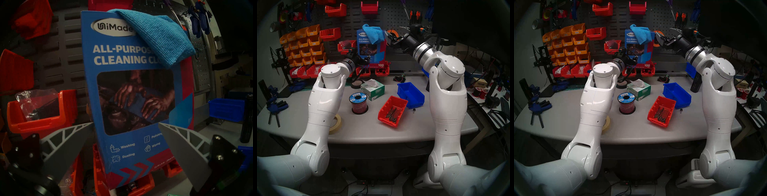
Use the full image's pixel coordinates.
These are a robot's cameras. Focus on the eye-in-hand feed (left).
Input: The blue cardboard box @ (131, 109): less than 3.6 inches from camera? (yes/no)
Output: no
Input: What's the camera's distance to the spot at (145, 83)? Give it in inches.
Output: 4.9 inches
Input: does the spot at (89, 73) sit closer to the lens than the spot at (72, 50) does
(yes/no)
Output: yes
